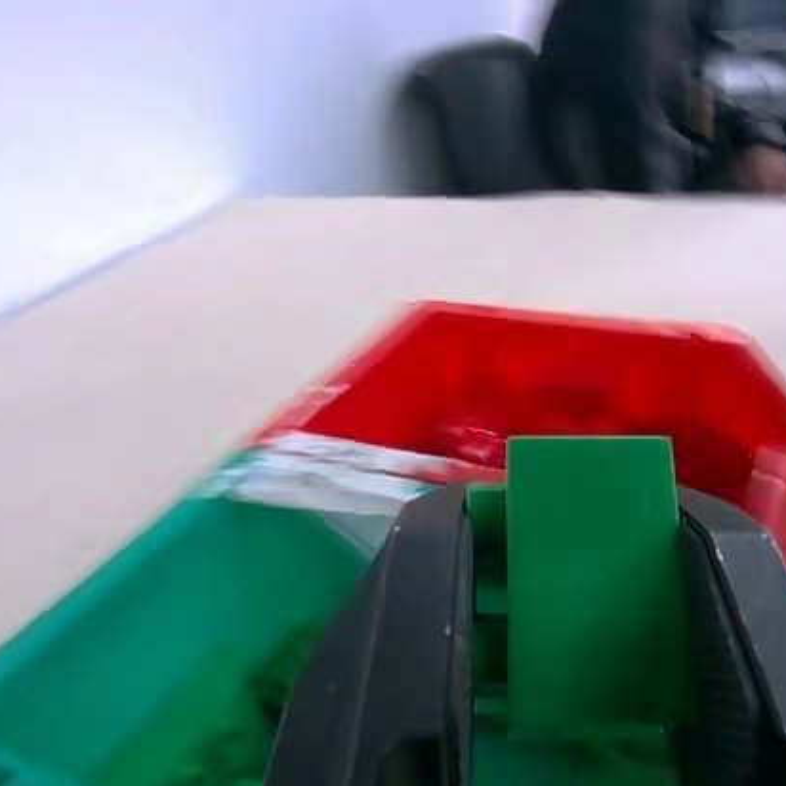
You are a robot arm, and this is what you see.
To end up at the green block at pixel [598, 668], does the red bin at pixel [466, 376] have to move farther from the camera or closer to it?
Answer:
closer
The green block at pixel [598, 668] doesn't move. Which way, right or left, does the red bin at pixel [466, 376] need to travel in the image to reach it?
Answer:
right
Which way does the red bin at pixel [466, 376] have to go in the picture to reach the green block at pixel [598, 668]? Up or down?
Answer:
down
Is the width of the green block at pixel [598, 668] over 3 cm? Return a boolean.
Answer:
false
